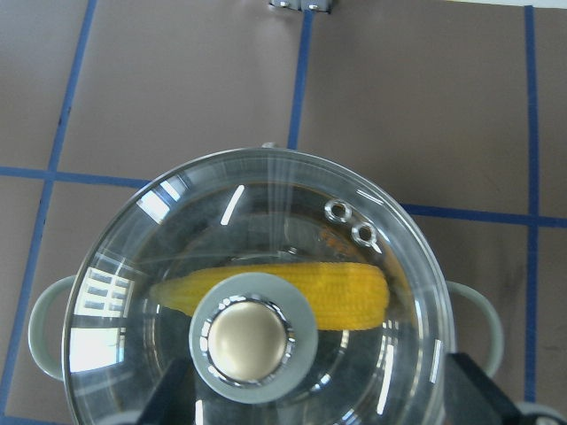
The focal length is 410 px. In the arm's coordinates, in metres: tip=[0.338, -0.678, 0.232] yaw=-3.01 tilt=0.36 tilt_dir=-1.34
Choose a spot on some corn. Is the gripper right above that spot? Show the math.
Corn: pixel (347, 294)
Spot straight below the gripper: (313, 352)
Gap right in the picture: about 0.027 m
Gap up in the picture: about 0.034 m
Picture right, in the arm's axes = (cos(yaw), sin(yaw)) = (cos(-3.01), sin(-3.01)) = (-0.991, -0.131)
Picture up, in the arm's axes = (-sin(yaw), cos(yaw)) = (0.131, -0.991)
Move = gap right * picture right + gap up * picture up = 0.027 * (-0.991, -0.131) + 0.034 * (0.131, -0.991) = (-0.022, -0.037) m
Goal = tip + move = (0.338, -0.678) + (-0.022, -0.037) = (0.316, -0.715) m
Length of the move = sqrt((-0.022)^2 + (-0.037)^2) = 0.043 m
Lined up (within 0.02 m)? 0.043 >= 0.02, so no
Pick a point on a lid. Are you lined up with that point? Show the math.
Lid: pixel (260, 288)
Spot straight below the gripper: (313, 352)
Gap right in the picture: about -0.027 m
Gap up in the picture: about 0.033 m
Picture right, in the arm's axes = (cos(yaw), sin(yaw)) = (cos(-3.01), sin(-3.01)) = (-0.991, -0.131)
Picture up, in the arm's axes = (-sin(yaw), cos(yaw)) = (0.131, -0.991)
Move = gap right * picture right + gap up * picture up = -0.027 * (-0.991, -0.131) + 0.033 * (0.131, -0.991) = (0.031, -0.029) m
Goal = tip + move = (0.338, -0.678) + (0.031, -0.029) = (0.369, -0.707) m
Length of the move = sqrt(0.031^2 + (-0.029)^2) = 0.042 m
Lined up (within 0.02 m)? 0.042 >= 0.02, so no
